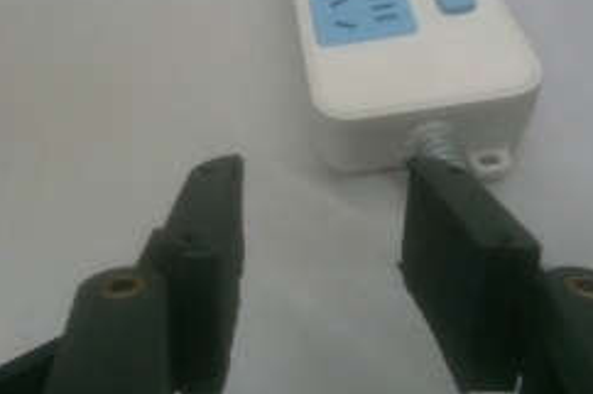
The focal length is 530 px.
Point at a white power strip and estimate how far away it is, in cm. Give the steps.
Location: (417, 52)
Endpoints: (303, 42), (506, 9)
Apparent span = √((506 − 303)² + (42 − 9)²) = 206 px
True span ≈ 7.0 cm
Distance = focal length × true span / apparent span = 530 × 7.0 / 206 = 18.0 cm
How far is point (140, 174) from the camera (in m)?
0.192
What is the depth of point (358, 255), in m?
0.163
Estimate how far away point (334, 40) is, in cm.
18.0
